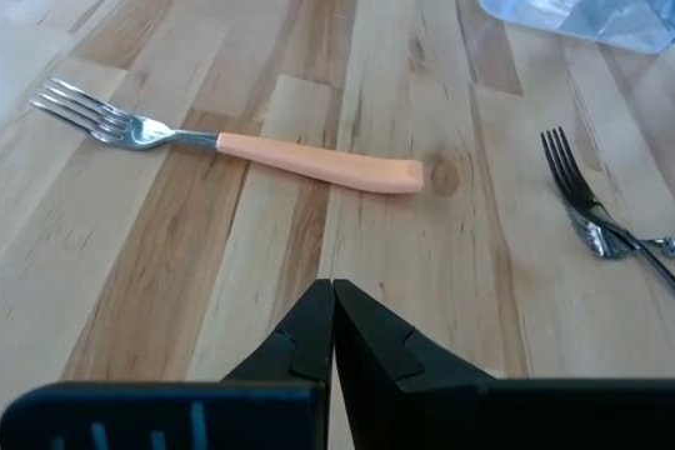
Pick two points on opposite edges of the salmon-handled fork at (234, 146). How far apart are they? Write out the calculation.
True size ≈ 21.9 cm
Edges: (29, 100), (420, 189)
Size in pixels = √((420 - 29)² + (189 - 100)²) = 401 px
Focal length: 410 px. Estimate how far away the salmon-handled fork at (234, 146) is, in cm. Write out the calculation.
Depth = focal length × true size / size in pixels = 410 × 21.9 / 401 = 22.4 cm
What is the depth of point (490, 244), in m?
0.21
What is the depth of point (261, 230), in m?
0.20
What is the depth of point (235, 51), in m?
0.27
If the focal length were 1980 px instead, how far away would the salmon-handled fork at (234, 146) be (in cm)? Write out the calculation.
Depth = focal length × true size / size in pixels = 1980 × 21.9 / 401 = 108.1 cm
